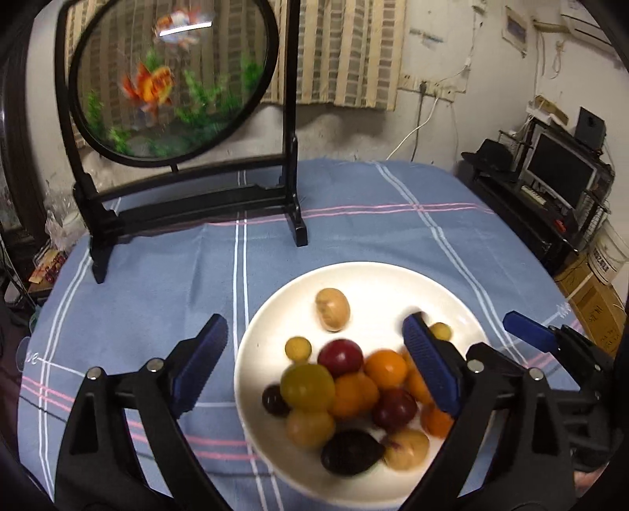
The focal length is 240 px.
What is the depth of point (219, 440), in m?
0.15
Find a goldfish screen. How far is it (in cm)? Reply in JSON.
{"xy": [169, 79], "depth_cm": 20.3}
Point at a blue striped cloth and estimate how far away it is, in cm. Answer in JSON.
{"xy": [354, 220], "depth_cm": 38.0}
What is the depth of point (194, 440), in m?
0.14
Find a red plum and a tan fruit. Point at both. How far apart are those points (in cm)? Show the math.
Red plum: pixel (340, 357), depth ≈ 18.4 cm
Tan fruit: pixel (332, 313), depth ≈ 21.8 cm
Gap across the image ≈ 2.9 cm
Depth gap = 21.8 - 18.4 = 3.4 cm
Straight-line distance = sqrt(gap across the image^2 + depth gap^2) = sqrt(2.9^2 + 3.4^2) = 4.5 cm
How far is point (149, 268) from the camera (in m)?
0.29
